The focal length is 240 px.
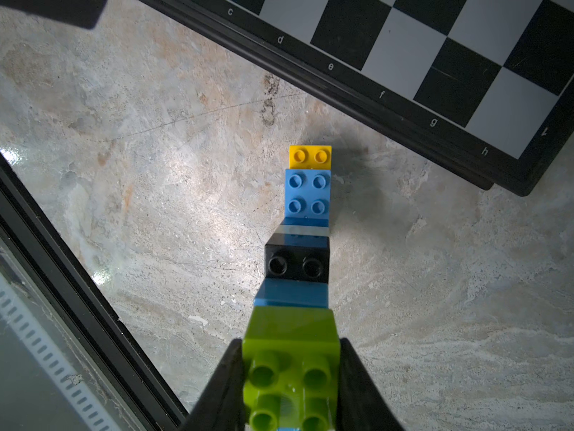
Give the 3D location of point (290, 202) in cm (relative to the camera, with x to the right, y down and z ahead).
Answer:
(0.3, -0.9, 16.6)

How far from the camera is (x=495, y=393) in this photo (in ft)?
0.83

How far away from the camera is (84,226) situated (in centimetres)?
26.2

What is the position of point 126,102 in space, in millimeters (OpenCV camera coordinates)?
(-151, -99, 226)

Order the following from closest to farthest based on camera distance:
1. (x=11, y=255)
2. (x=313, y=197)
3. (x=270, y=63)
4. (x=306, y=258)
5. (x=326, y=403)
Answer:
(x=326, y=403) → (x=306, y=258) → (x=313, y=197) → (x=270, y=63) → (x=11, y=255)

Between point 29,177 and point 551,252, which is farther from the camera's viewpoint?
point 29,177

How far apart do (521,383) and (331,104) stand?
321 mm

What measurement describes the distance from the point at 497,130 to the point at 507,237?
0.10m

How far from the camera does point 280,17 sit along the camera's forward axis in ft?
0.60

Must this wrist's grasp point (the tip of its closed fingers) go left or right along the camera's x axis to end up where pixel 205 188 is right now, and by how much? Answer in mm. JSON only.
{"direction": "left", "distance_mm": 80}

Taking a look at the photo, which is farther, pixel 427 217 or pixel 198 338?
pixel 198 338

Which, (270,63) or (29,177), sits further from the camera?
(29,177)

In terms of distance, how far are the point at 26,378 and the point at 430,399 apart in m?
0.49

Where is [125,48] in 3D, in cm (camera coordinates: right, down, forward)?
(-14.5, -14.0, 21.5)

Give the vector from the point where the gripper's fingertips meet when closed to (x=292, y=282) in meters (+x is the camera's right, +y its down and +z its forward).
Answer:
(0.003, -0.018, 0.027)

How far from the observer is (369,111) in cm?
19.7

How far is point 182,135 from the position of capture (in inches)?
8.95

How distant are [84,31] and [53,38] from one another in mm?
33

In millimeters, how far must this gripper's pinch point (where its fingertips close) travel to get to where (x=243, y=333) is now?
194

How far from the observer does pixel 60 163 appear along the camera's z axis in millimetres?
248

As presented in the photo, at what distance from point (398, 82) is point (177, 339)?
1.074 feet

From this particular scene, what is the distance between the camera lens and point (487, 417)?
261 millimetres

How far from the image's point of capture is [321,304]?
0.10 metres

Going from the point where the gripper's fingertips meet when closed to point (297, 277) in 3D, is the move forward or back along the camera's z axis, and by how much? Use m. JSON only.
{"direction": "forward", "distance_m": 0.030}

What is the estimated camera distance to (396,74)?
17.8 cm

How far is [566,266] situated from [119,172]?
16.80 inches

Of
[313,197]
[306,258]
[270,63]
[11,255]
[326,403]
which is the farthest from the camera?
[11,255]
